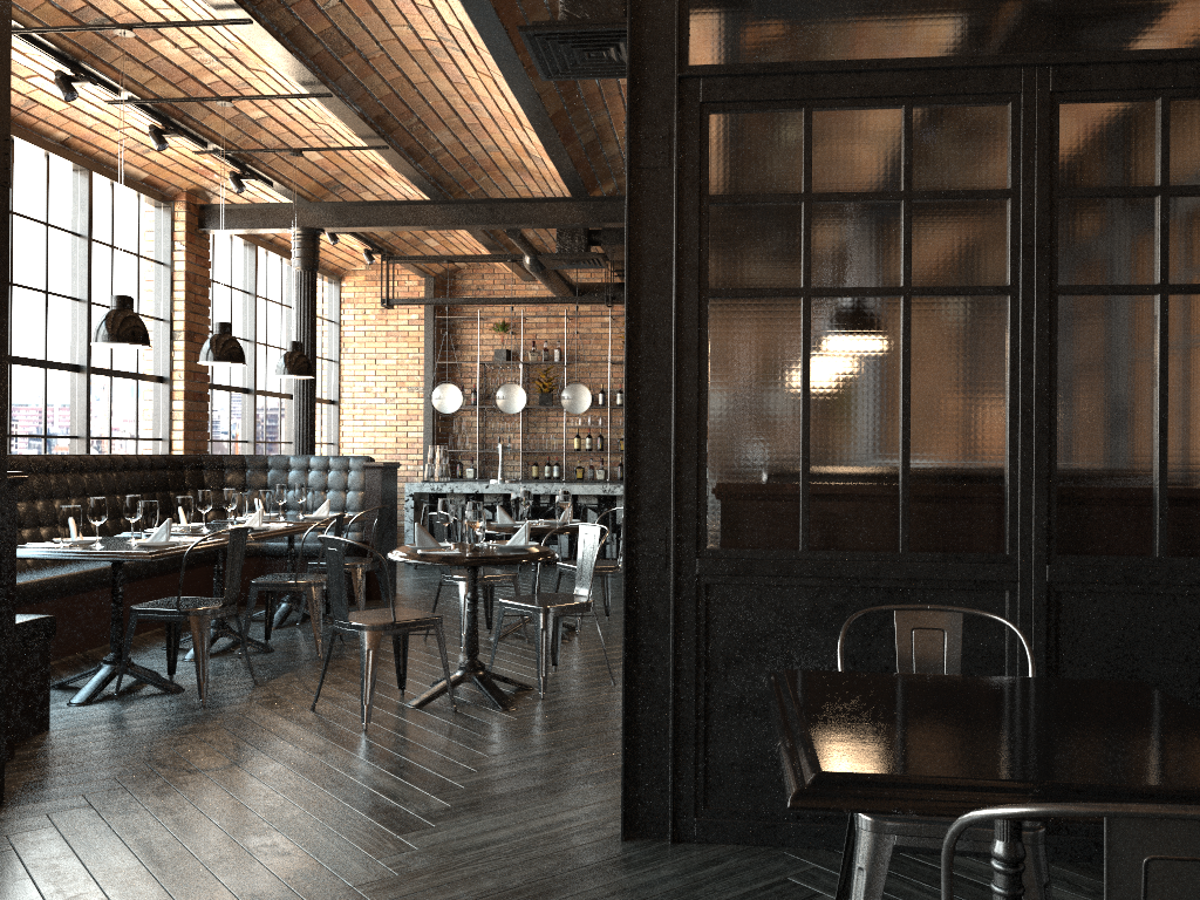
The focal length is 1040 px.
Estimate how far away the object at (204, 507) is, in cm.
633.1
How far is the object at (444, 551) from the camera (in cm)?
504.7
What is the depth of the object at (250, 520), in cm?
646.3
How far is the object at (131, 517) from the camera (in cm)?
550.2
